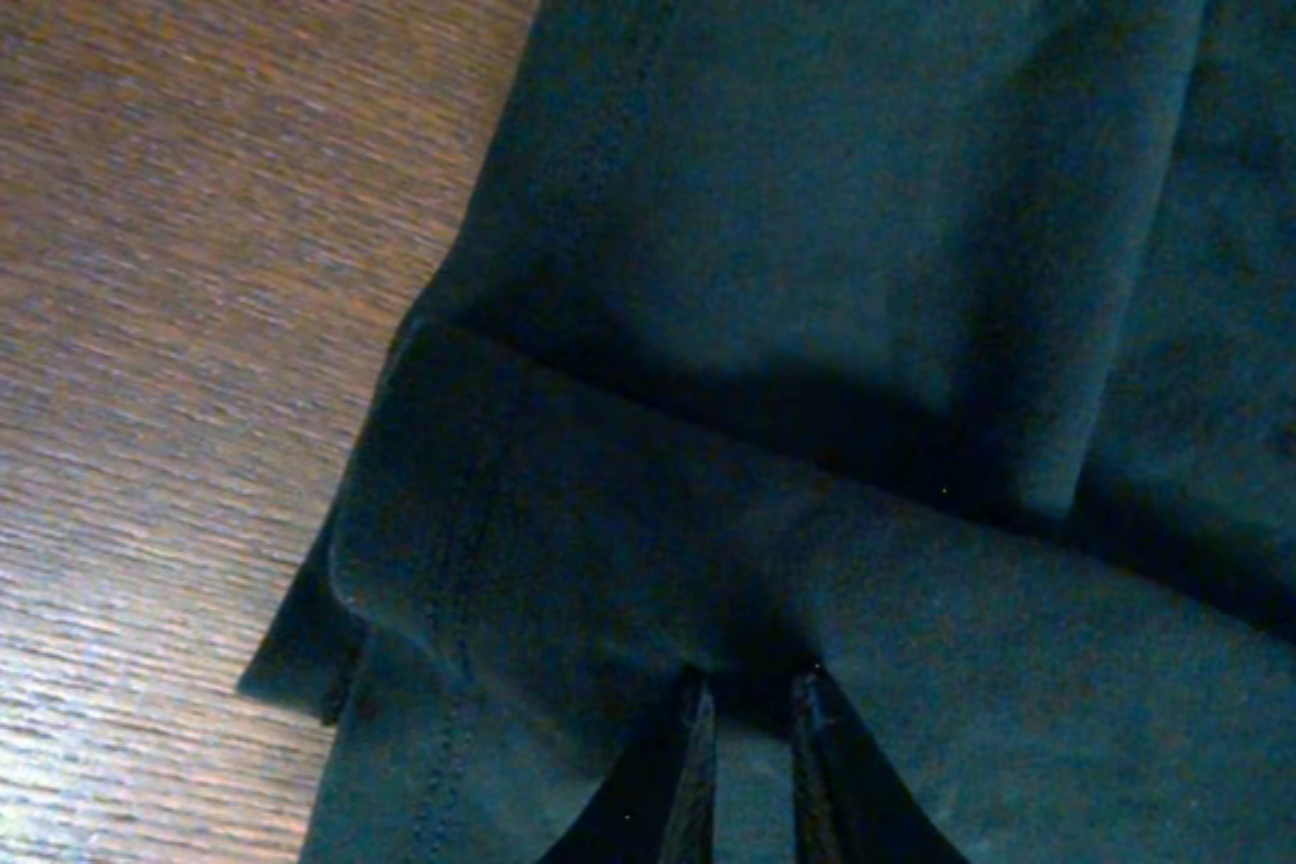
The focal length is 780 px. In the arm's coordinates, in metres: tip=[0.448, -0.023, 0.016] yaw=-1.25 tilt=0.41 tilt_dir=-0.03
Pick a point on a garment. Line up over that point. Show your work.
Garment: pixel (958, 356)
Spot straight below the gripper: (752, 708)
Gap right in the picture ≈ 0.033 m
Gap up in the picture ≈ 0.044 m
Picture right, in the arm's axes = (cos(yaw), sin(yaw)) = (cos(-1.25), sin(-1.25)) = (0.315, -0.949)
Picture up, in the arm's axes = (-sin(yaw), cos(yaw)) = (0.949, 0.315)
Move = gap right × picture right + gap up × picture up = 0.033 × (0.315, -0.949) + 0.044 × (0.949, 0.315) = (0.052, -0.017) m
Target = tip + move = (0.448, -0.023) + (0.052, -0.017) = (0.500, -0.040) m
Distance to move = √(0.052² + (-0.017)²) = 0.055 m
Lined up before the move (within 0.02 m)? 0.055 ≥ 0.02, so no
